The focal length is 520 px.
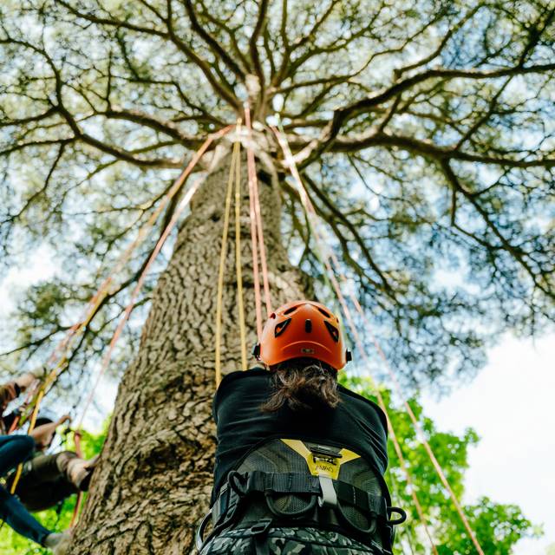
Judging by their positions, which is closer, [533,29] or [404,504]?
[533,29]

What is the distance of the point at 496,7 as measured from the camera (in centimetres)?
441

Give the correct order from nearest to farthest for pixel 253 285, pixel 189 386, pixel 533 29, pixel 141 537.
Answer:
pixel 141 537
pixel 189 386
pixel 253 285
pixel 533 29

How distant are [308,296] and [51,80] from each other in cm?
345

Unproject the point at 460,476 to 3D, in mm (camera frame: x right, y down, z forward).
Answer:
(2877, 3137, 8258)

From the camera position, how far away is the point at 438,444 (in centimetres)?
848

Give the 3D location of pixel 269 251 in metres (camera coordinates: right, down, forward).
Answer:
(-0.06, -0.18, 3.61)

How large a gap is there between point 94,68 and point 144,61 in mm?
729

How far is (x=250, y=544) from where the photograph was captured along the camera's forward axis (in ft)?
3.94

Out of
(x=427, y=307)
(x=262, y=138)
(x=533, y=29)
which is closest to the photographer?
(x=533, y=29)

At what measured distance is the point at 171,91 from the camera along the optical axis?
6273mm

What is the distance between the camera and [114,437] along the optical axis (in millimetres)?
2301

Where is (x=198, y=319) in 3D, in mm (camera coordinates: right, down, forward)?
(-431, 228, 2844)

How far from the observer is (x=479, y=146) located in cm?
557

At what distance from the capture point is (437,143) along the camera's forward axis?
5891 mm

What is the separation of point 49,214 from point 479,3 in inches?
191

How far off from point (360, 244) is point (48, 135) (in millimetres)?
3613

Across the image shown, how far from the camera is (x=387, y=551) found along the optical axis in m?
1.39

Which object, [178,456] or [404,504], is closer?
[178,456]

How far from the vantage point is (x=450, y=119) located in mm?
5926

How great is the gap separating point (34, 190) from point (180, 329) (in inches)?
153

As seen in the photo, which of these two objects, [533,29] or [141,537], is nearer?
[141,537]

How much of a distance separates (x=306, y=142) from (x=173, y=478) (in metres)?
4.26
